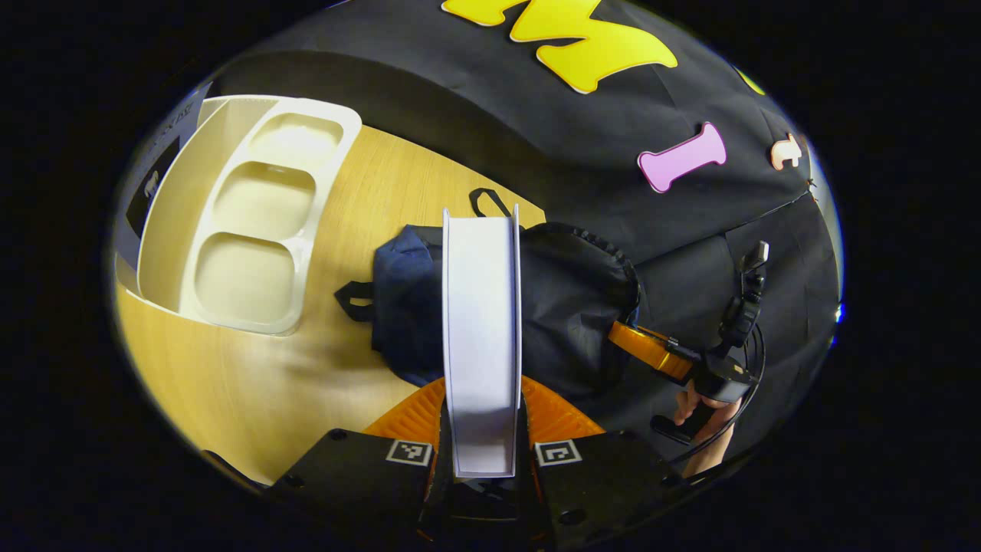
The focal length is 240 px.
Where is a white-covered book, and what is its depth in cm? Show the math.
Position in the image: (481, 330)
Edge pixels: (443, 347), (519, 346)
Size in the image = √((519 − 443)² + (347 − 346)²) = 76 px
True size ≈ 3.8 cm
Distance = focal length × true size ÷ size in the image = 240 × 3.8 ÷ 76 = 12.0 cm
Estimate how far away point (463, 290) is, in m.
0.12
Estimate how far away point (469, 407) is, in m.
0.11
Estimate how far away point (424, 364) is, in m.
0.32
